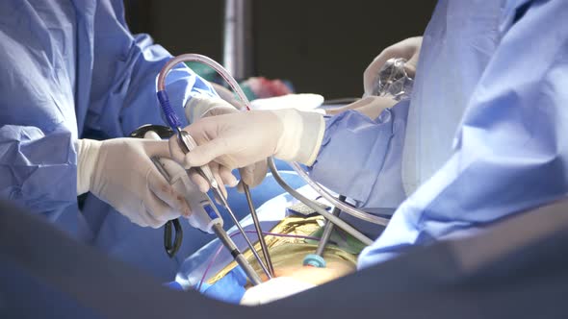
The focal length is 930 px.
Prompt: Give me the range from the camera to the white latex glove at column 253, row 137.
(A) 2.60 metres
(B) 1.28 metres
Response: B

